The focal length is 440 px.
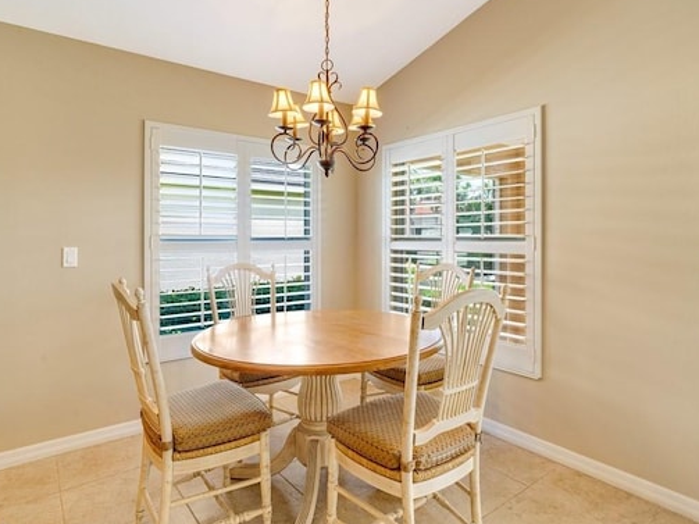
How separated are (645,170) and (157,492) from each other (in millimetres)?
2891

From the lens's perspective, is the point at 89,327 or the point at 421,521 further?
the point at 89,327

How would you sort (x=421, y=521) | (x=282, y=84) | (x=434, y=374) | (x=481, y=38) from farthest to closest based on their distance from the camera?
(x=282, y=84) > (x=481, y=38) > (x=434, y=374) > (x=421, y=521)

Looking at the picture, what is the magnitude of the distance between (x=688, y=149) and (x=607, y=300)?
2.66 ft

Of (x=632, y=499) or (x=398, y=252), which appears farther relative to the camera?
(x=398, y=252)

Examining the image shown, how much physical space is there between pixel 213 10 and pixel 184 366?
2.30 meters

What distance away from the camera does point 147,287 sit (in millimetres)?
2924

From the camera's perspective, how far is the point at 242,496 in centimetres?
219

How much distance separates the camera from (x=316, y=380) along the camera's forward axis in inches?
86.5

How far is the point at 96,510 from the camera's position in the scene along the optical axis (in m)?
2.10

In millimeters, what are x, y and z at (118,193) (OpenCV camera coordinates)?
(-1467, -436, 2813)

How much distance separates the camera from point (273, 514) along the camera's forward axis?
6.73ft

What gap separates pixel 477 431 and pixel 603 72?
193 centimetres

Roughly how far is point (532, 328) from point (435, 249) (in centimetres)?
91

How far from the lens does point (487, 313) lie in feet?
4.92

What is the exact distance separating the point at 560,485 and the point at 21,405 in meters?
2.99

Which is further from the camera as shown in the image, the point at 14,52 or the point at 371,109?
the point at 14,52

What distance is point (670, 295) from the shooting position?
2.05 m

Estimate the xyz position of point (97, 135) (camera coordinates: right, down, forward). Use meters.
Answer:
(-1.55, -0.78, 2.72)

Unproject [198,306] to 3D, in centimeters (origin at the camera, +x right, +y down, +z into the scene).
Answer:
(-105, 31, 308)

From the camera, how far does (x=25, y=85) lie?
250 centimetres

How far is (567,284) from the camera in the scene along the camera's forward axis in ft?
8.02

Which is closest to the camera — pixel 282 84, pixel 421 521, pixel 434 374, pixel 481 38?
pixel 421 521
